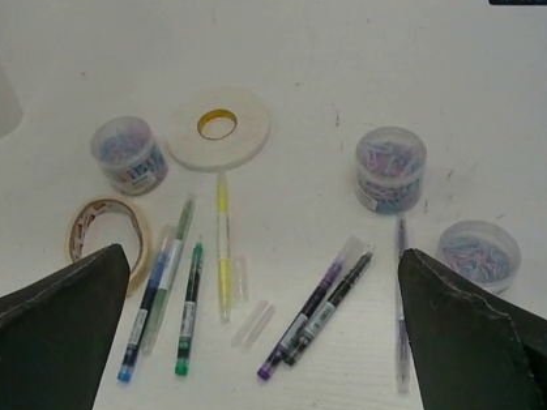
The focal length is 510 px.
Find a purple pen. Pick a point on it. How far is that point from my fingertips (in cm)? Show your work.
Where the fingertips would meet: at (261, 260), depth ≈ 14.9 cm
Purple pen: at (354, 247), depth ≈ 44.4 cm
Ahead = object depth − fingertip depth = 44.4 − 14.9 = 29.5 cm
Right of the fingertips ≈ 6.8 cm
Down from the fingertips ≈ 2.1 cm
Straight-line distance = √(ahead² + right² + down²) = √(29.5² + 6.8² + 2.1²) = 30.3 cm
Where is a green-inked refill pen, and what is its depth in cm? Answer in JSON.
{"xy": [188, 316], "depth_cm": 42.1}
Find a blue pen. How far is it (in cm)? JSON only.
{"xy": [131, 355], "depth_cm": 40.7}
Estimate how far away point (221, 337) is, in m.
0.415
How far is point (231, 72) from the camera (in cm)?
58.6
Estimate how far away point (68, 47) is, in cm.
65.0
